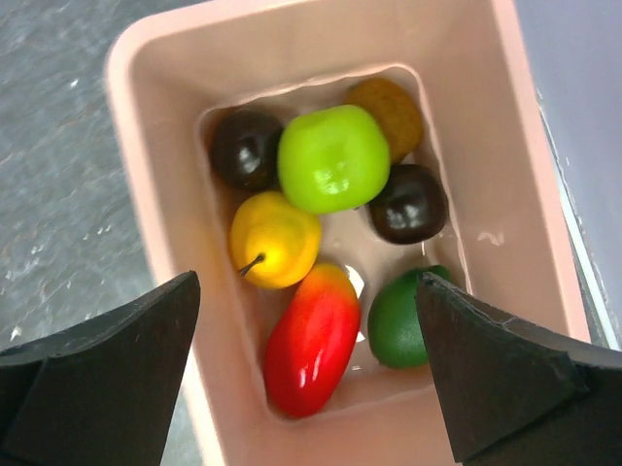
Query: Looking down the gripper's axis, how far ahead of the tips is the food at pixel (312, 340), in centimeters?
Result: 3.4
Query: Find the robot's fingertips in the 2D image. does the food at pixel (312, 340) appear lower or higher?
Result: lower
